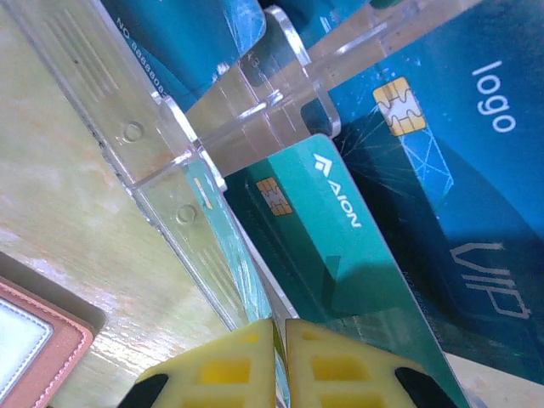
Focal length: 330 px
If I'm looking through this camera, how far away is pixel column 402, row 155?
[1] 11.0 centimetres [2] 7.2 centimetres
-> 2
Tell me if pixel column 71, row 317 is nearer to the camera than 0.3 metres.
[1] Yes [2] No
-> 1
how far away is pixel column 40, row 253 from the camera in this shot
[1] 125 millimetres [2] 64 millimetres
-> 1
